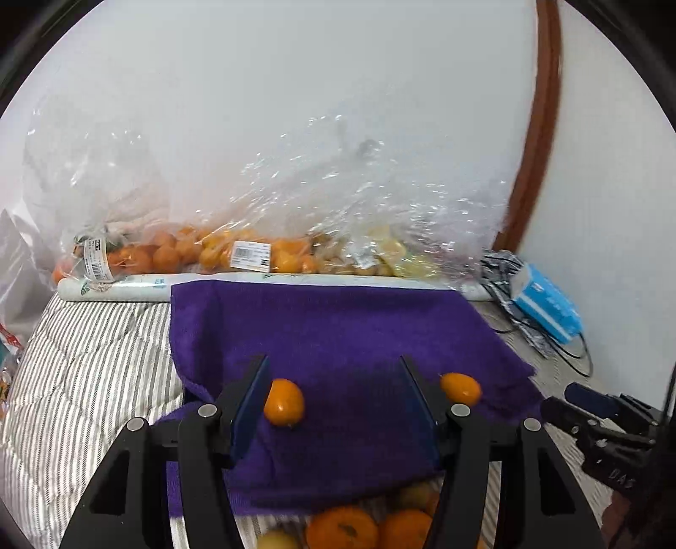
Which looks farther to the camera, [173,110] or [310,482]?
[173,110]

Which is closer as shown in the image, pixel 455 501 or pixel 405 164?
pixel 455 501

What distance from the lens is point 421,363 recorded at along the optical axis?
26.1 centimetres

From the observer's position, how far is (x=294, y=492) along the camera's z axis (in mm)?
114

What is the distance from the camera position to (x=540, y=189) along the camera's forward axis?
0.49m

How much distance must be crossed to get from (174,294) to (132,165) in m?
0.20

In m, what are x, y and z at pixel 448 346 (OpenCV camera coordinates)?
(0.140, 0.064, 0.290)

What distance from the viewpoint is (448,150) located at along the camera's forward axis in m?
0.42

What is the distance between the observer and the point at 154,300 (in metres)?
0.25

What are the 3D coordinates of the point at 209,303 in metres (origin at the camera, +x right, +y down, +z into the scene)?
(-0.119, 0.010, 0.227)

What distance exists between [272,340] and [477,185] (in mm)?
546

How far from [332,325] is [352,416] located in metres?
0.11

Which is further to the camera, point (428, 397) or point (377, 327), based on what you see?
point (377, 327)

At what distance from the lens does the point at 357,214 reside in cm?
37.3

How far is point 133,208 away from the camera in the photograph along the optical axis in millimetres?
242

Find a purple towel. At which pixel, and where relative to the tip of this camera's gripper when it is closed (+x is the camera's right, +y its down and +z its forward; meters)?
[338,330], offset (0.005, 0.005, 0.148)

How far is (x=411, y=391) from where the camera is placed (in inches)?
3.59

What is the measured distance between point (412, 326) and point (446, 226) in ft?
0.61
